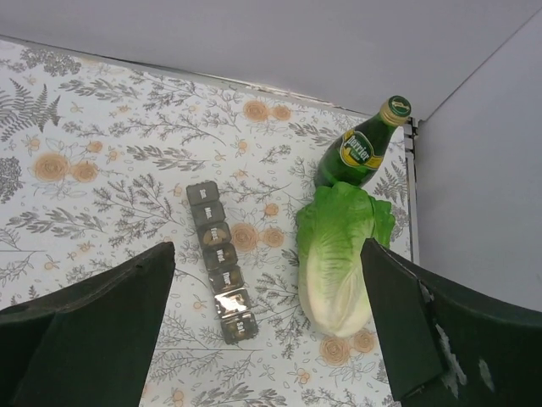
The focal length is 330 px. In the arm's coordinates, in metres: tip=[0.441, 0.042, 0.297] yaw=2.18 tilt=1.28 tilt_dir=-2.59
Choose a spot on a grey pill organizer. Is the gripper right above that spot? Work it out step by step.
Grey pill organizer: at (232, 301)
Going straight down, the gripper lands at: (226, 310)
Error right in the picture ≈ 0.005 m
Error up in the picture ≈ 0.010 m
Picture right, in the arm's axes = (cos(yaw), sin(yaw)) = (cos(2.18), sin(2.18)) = (-0.572, 0.820)
Picture up, in the arm's axes = (-sin(yaw), cos(yaw)) = (-0.820, -0.572)
Move = error right × picture right + error up × picture up = 0.005 × (-0.572, 0.820) + 0.010 × (-0.820, -0.572) = (-0.011, -0.002) m
Goal = tip + move = (0.441, 0.042) + (-0.011, -0.002) = (0.430, 0.040) m
Length of the move = √((-0.011)² + (-0.002)²) = 0.011 m
Lined up (within 0.02 m)? 0.011 < 0.02, so yes
